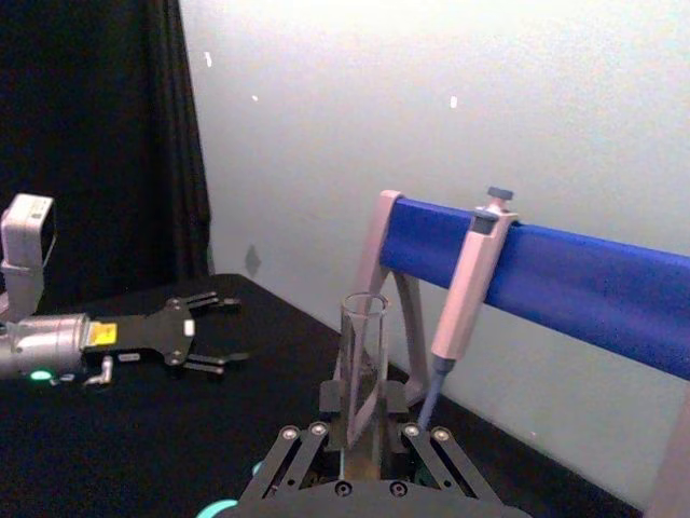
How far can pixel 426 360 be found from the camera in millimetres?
525

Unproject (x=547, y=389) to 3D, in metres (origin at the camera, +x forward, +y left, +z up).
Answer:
(0.441, -0.214, -0.136)

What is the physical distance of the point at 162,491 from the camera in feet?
1.29

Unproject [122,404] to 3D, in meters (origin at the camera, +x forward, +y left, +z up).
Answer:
(0.511, 0.267, -0.176)

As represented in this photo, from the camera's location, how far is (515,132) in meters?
0.41

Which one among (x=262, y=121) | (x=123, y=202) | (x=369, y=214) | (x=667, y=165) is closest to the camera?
(x=667, y=165)

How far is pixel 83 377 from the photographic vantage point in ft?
1.33

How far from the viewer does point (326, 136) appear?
634 mm

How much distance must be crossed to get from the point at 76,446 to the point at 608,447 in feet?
1.77

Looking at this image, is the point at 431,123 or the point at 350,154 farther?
the point at 350,154

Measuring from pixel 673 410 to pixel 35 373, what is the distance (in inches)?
21.94

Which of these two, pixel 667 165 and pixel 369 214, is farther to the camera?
pixel 369 214

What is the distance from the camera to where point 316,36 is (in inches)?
23.81

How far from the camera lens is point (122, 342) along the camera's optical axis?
397 millimetres

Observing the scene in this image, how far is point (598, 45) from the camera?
34.5cm

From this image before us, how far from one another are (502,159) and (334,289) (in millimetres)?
354

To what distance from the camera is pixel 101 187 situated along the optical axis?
895mm

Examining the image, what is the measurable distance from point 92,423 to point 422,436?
0.48 m

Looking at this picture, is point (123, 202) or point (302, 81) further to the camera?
point (123, 202)

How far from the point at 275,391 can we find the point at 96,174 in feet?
2.13

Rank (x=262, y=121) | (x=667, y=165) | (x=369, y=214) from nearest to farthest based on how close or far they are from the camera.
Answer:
1. (x=667, y=165)
2. (x=369, y=214)
3. (x=262, y=121)

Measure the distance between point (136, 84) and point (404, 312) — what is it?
0.78 meters

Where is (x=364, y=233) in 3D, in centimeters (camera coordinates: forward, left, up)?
(61.3, -3.2, 3.7)
